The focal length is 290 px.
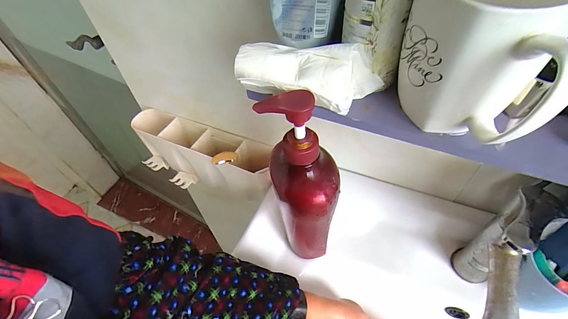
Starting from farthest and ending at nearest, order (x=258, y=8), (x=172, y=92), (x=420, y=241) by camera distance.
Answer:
(x=172, y=92) > (x=420, y=241) > (x=258, y=8)

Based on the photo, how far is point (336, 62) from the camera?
24.1 cm

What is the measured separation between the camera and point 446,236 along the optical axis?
16.49 inches

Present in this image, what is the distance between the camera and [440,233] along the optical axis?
0.42m

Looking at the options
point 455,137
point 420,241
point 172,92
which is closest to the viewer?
point 455,137

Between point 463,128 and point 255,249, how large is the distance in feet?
1.01

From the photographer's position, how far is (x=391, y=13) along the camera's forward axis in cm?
21.0

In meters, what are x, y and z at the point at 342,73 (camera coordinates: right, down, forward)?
(0.048, -0.071, 0.241)

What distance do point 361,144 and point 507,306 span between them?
0.24 m

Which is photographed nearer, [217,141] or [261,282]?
[261,282]

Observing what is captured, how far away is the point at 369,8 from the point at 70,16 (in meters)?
0.58

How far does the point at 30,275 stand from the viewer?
15.2 cm

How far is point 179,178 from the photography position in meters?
0.59

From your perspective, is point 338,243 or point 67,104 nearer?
point 338,243

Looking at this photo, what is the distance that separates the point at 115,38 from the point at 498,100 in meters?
0.52

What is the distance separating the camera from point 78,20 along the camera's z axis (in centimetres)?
53.8

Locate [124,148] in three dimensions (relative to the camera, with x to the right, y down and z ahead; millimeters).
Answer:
(-739, -49, 1355)

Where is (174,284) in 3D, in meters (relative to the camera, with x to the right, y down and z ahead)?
(-0.106, 0.121, 0.283)

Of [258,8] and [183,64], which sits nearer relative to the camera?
[258,8]

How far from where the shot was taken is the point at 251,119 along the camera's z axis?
0.48 metres

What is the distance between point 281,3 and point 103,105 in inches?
44.52

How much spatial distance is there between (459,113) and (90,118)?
4.540 feet

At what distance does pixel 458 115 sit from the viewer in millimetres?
209
